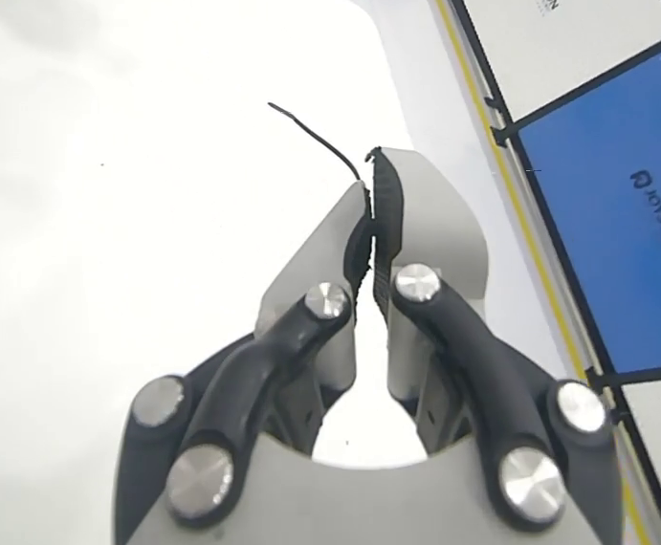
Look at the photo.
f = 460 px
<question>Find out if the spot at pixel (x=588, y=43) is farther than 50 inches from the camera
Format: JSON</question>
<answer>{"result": true}</answer>
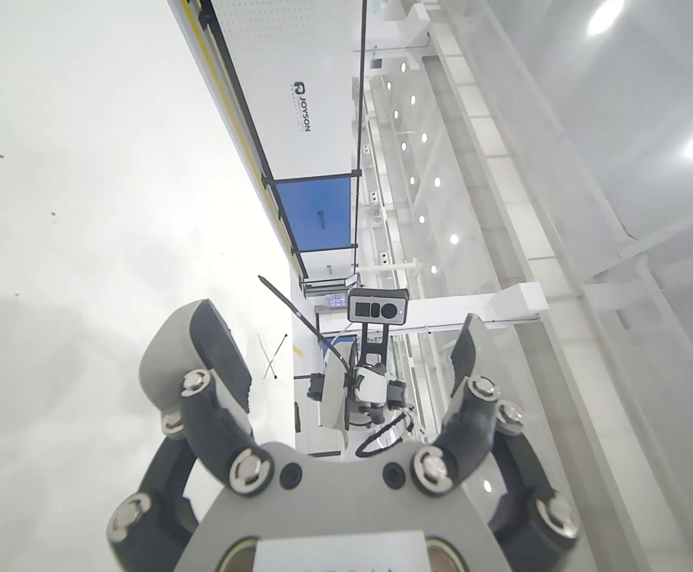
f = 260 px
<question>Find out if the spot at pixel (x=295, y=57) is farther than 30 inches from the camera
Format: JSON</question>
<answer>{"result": true}</answer>
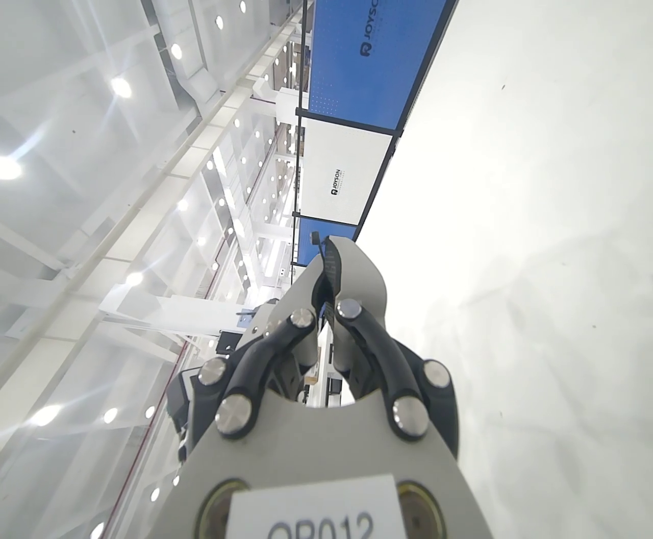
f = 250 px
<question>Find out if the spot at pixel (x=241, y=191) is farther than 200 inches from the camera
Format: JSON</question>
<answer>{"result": true}</answer>
